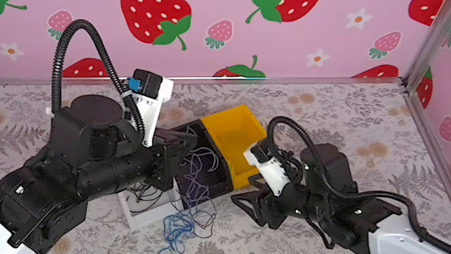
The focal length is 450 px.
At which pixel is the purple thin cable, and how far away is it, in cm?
(180, 161), 61.6 cm
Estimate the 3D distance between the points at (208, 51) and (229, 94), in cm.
12.9
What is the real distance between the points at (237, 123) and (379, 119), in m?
0.40
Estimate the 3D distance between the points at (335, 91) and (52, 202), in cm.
96.7
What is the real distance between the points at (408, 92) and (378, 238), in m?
0.81
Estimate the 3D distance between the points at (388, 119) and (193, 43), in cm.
54.6
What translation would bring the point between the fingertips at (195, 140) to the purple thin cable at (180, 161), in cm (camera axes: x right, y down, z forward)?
-2.2, 2.8, -2.9
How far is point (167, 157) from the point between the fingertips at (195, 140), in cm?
10.7
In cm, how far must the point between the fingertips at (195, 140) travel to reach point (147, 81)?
13.9
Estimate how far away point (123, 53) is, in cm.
119.4
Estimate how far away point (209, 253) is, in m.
0.93
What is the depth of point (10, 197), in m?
0.46
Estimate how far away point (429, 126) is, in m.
1.20
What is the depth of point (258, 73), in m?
1.26
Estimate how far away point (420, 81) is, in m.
1.24
